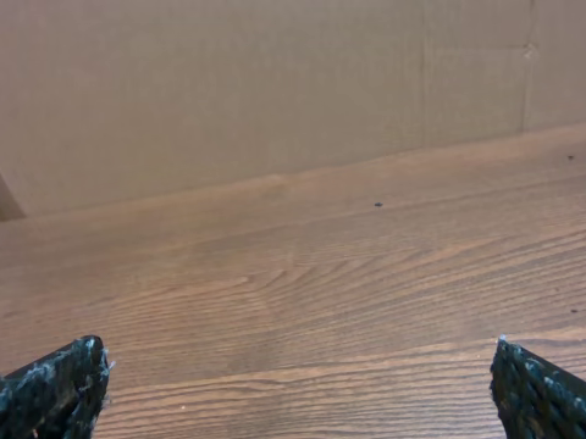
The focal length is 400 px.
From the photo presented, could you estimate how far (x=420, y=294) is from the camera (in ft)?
1.104

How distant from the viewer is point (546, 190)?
434 millimetres

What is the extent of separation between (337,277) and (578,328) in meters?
0.193

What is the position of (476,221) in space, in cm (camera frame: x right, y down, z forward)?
(19.5, 0.2, 41.2)

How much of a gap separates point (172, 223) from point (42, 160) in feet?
0.856

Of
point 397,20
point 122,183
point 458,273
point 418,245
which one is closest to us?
point 458,273

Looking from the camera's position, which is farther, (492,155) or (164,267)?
(492,155)

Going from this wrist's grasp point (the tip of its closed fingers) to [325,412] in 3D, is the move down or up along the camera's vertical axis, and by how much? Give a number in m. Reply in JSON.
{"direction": "down", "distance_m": 0.094}

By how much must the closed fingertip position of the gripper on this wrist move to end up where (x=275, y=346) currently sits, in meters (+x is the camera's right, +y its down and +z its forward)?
(-0.016, 0.069, 0.224)

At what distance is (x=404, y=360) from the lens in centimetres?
28.2

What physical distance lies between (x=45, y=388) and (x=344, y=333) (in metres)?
0.264

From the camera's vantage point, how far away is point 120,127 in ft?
1.972

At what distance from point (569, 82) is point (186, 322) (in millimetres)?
605

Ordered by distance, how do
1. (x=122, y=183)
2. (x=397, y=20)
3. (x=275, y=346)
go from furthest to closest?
1. (x=122, y=183)
2. (x=397, y=20)
3. (x=275, y=346)

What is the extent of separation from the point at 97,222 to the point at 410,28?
52.8 cm

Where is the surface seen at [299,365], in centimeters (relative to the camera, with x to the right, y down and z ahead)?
(0.5, 11.0, 29.9)

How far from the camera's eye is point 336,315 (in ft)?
1.100

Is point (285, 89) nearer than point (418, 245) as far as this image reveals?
No

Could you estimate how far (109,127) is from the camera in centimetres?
60.2

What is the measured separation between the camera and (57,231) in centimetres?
60.7

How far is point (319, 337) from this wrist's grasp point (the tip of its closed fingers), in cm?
23.3

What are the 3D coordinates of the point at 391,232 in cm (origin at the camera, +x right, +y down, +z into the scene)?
(10.6, 1.4, 42.6)

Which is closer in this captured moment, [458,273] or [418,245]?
[458,273]

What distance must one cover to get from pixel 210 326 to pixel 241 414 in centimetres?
9.8

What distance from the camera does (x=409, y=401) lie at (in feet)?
0.834

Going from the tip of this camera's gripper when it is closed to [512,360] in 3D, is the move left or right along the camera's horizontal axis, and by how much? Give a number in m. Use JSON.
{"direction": "right", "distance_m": 0.047}

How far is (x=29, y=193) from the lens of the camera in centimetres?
65.7
